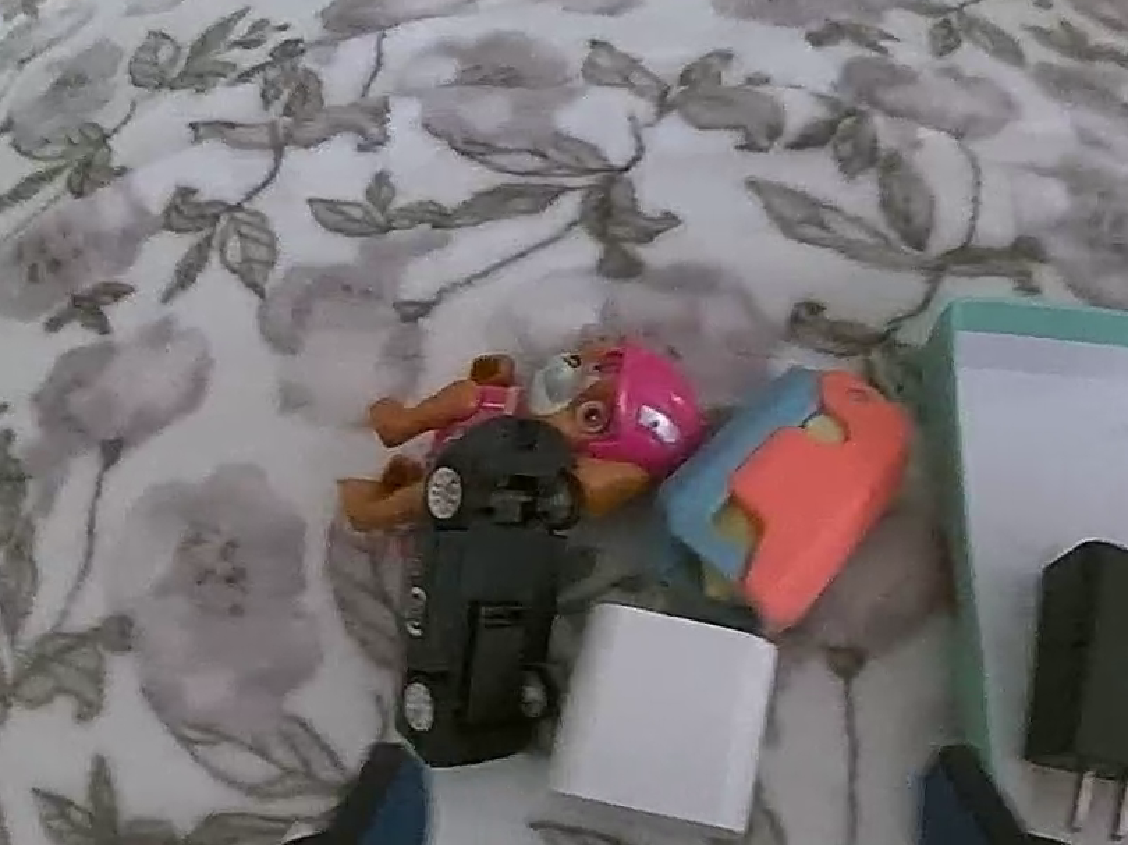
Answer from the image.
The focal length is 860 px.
**Question:** If the black toy car located at (485, 613) slid steadily leftward across the picture while the white charger cube located at (666, 738) stayed put, would their side-to-side gap shrink at first?
**Answer:** no

**Question:** To correct an aim that landed on the black toy car located at (485, 613) when the white charger cube located at (666, 738) was the target, which way in the image should it move, right or left?
**Answer:** right

